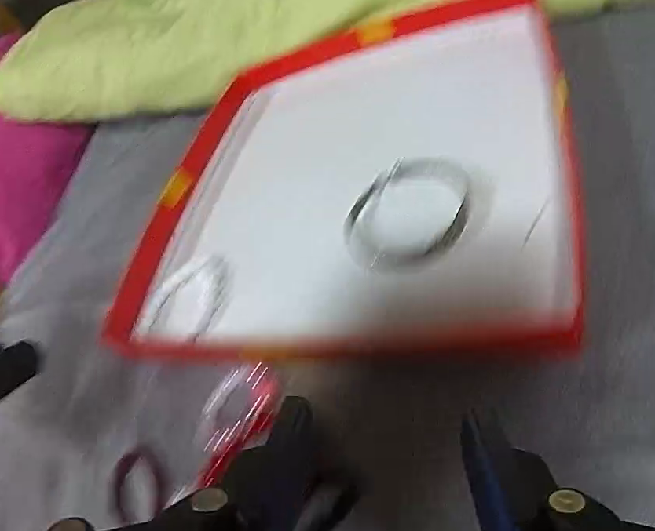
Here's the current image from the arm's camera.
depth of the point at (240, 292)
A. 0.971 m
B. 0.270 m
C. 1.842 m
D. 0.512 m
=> B
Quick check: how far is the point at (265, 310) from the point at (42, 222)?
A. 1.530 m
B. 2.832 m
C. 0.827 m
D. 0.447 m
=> D
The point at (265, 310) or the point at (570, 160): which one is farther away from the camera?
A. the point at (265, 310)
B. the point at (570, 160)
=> A
